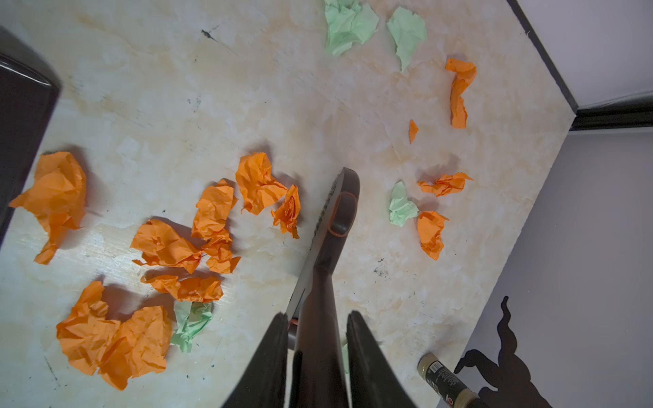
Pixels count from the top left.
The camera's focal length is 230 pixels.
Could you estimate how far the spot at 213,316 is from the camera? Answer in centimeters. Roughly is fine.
25
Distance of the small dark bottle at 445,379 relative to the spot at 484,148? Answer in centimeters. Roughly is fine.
34
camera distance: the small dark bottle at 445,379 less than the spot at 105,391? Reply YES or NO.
NO.
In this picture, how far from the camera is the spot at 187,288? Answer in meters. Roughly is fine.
0.23
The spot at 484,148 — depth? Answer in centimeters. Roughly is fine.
36
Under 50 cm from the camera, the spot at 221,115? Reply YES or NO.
YES.
